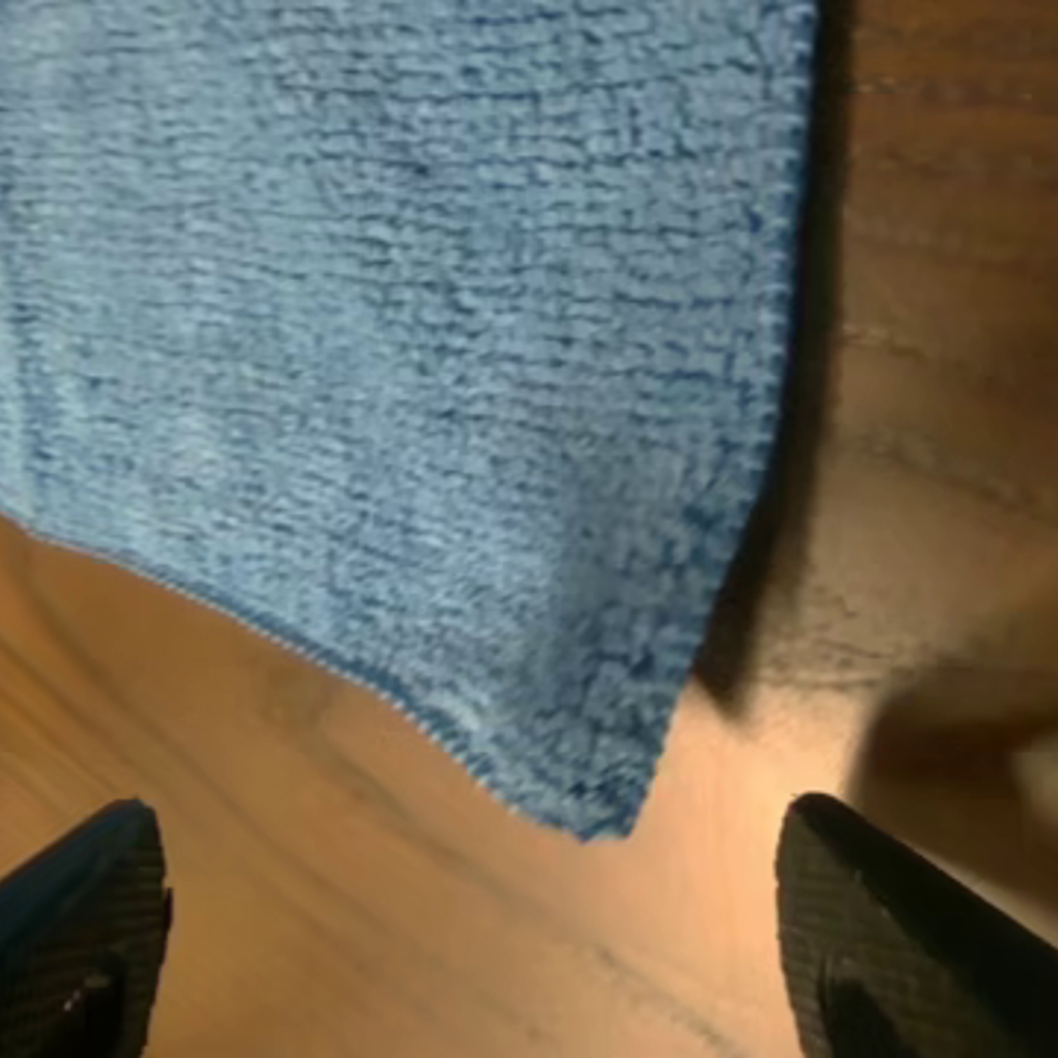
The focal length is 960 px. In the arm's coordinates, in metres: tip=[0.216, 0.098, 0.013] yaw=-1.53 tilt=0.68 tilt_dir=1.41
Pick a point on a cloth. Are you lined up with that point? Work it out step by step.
Cloth: pixel (286, 280)
Spot straight below the gripper: (546, 803)
Error right in the picture ≈ -0.055 m
Error up in the picture ≈ 0.054 m
Picture right, in the arm's axes = (cos(yaw), sin(yaw)) = (cos(-1.53), sin(-1.53)) = (0.041, -0.999)
Picture up, in the arm's axes = (-sin(yaw), cos(yaw)) = (0.999, 0.041)
Move = error right × picture right + error up × picture up = -0.055 × (0.041, -0.999) + 0.054 × (0.999, 0.041) = (0.052, 0.057) m
Target = tip + move = (0.216, 0.098) + (0.052, 0.057) = (0.268, 0.155) m
Distance to move = √(0.052² + 0.057²) = 0.077 m
Lined up (within 0.02 m)? 0.077 ≥ 0.02, so no
